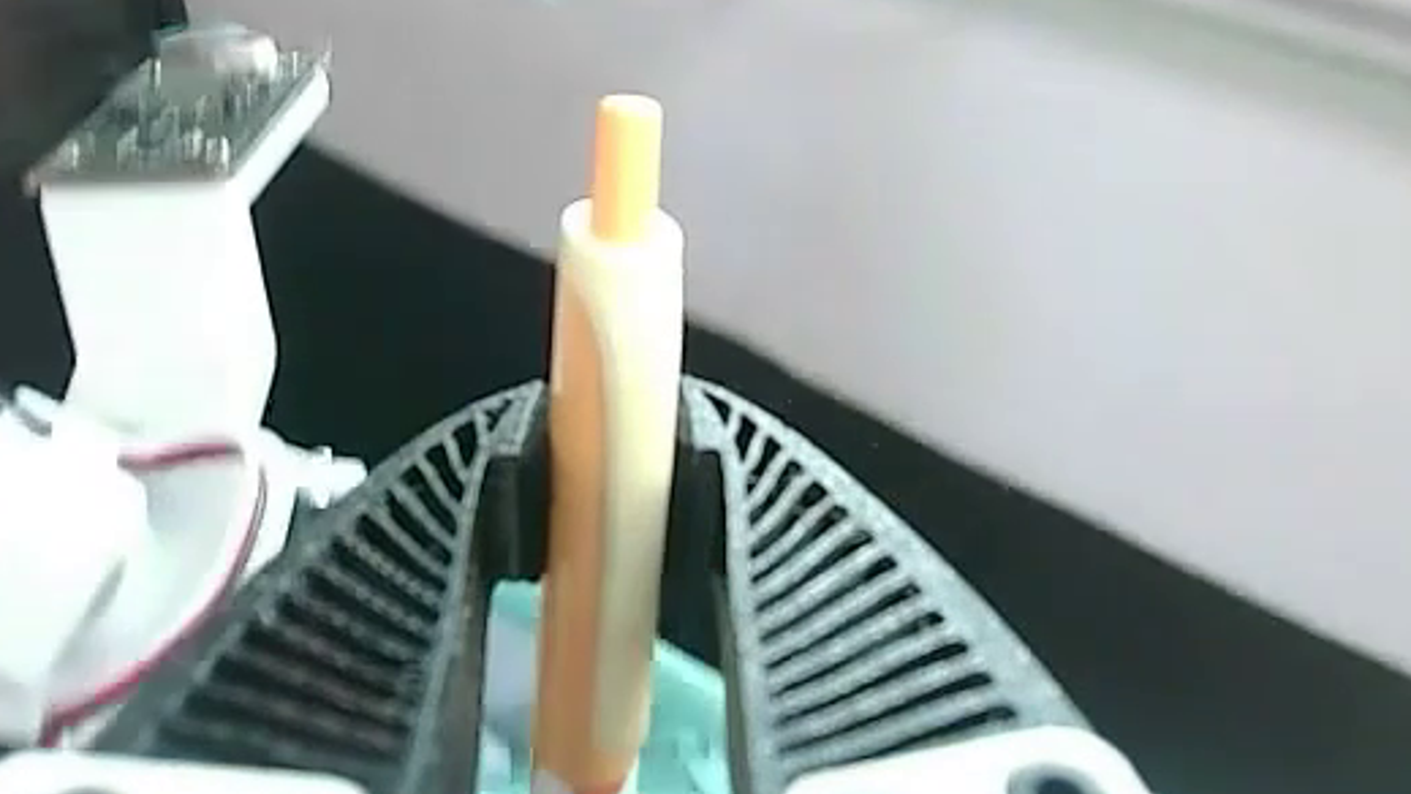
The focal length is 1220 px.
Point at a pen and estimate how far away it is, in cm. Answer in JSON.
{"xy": [613, 338], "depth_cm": 11.7}
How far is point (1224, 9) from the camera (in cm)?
37.6
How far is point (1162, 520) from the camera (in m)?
0.495
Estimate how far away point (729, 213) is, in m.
0.543
